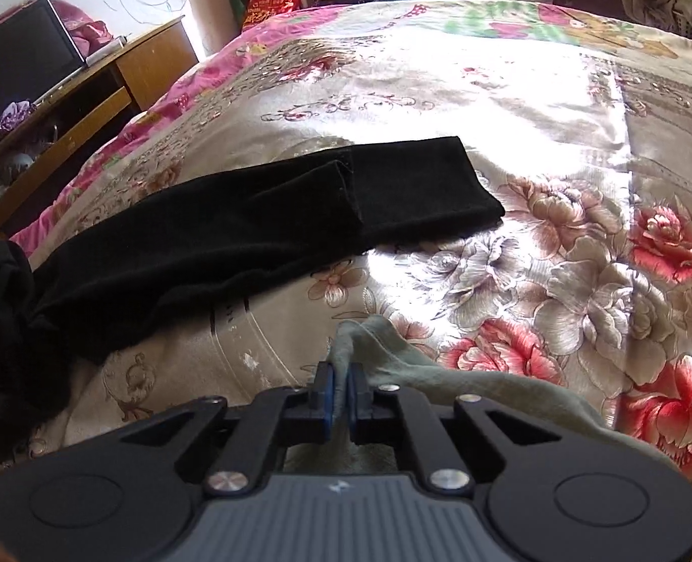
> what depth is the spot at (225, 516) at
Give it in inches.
1.9in
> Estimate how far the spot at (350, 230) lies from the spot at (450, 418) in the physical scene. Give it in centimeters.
20.3cm
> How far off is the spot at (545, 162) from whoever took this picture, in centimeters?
30.9cm
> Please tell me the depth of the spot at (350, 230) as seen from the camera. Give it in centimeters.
27.2cm
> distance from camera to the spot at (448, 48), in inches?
21.0in
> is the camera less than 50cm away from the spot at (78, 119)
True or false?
False
